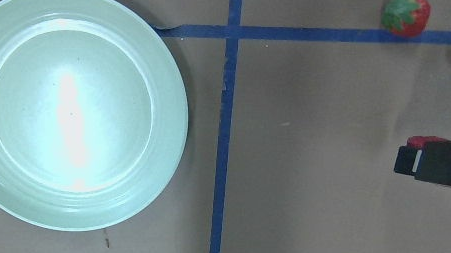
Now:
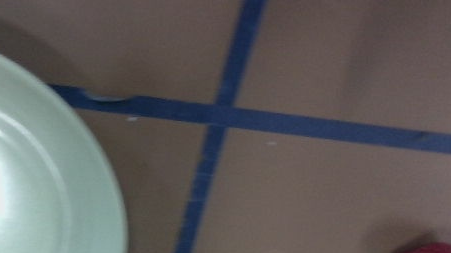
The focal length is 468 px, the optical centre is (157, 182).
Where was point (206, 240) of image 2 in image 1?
[236, 117]
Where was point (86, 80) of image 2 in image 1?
[155, 20]
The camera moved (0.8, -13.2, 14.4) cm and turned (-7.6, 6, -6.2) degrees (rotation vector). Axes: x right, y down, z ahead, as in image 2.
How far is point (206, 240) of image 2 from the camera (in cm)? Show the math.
Match in image 1: (236, 117)
Lens distortion: small
Corrected for the turn = (236, 117) rotated by (7.6, -6, 6.2) degrees = (198, 60)
Parallax in y = 60 − 240 = -180 px
Pixels from centre = 60 − 182 = -122 px
Depth = (focal length × move down − pixels from centre × move ahead) / parallax = (468 × (-13.2) − (-122) × 14.4) / (-180) = (-6177.6 − (-1756.8)) / (-180) = -4420.8 / (-180) = 24.6 cm
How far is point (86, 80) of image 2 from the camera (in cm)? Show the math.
Match in image 1: (155, 20)
Lens distortion: small
Corrected for the turn = (155, 20) rotated by (7.6, -6, 6.2) degrees = (126, -56)
Parallax in y = -56 − 80 = -136 px
Pixels from centre = -56 − 182 = -238 px
Depth = (focal length × move down − pixels from centre × move ahead) / parallax = (468 × (-13.2) − (-238) × 14.4) / (-136) = (-6177.6 − (-3427.2)) / (-136) = -2750.4 / (-136) = 20.2 cm
